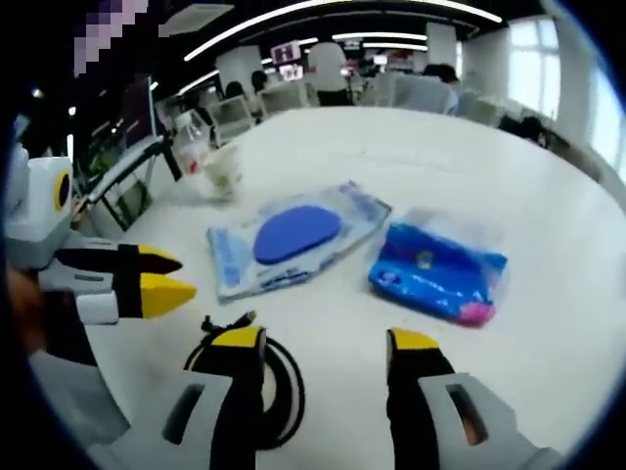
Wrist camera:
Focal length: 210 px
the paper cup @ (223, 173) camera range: 30.0cm
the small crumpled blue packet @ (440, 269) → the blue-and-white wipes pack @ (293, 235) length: 16.6cm
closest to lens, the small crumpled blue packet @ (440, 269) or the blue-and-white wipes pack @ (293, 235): the small crumpled blue packet
